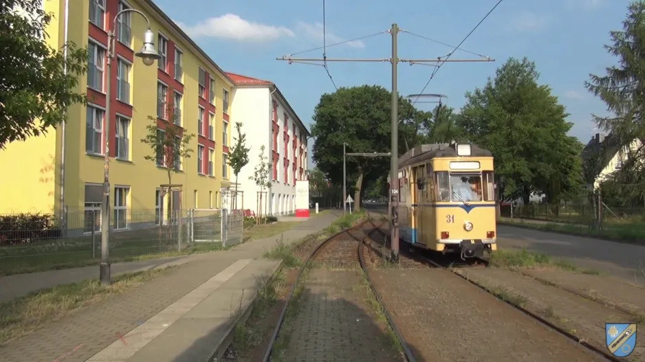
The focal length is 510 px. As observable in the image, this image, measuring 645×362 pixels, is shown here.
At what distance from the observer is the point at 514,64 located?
166 ft

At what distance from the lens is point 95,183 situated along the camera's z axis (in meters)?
23.5

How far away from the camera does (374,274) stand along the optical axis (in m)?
12.6

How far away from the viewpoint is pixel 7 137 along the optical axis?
8180mm

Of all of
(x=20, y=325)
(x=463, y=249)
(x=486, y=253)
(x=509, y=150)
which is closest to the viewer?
(x=20, y=325)

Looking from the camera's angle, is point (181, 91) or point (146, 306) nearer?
point (146, 306)

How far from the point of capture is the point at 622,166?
105 feet

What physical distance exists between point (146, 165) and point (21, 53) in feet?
71.6

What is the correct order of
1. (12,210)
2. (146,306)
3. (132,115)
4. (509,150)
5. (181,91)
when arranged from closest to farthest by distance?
(146,306) < (12,210) < (132,115) < (181,91) < (509,150)

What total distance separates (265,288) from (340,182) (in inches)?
2365

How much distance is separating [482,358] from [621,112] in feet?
102

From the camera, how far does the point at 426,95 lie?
19000mm

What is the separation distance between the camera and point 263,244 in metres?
20.6

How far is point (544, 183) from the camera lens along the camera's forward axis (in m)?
50.6

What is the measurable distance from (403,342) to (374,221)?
1458 inches

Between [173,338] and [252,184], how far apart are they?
4372cm

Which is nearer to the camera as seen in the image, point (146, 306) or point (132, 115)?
point (146, 306)

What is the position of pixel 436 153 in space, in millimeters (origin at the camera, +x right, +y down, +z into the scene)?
(3035, -733, 13523)

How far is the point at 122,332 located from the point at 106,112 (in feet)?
17.5

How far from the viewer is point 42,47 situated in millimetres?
8250

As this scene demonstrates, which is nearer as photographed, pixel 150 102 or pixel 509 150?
pixel 150 102

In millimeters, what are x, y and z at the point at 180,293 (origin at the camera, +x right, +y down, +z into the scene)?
(-2695, 2140, 9625)

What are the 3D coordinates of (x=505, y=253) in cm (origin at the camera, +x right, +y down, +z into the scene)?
(536, 213, 1483)
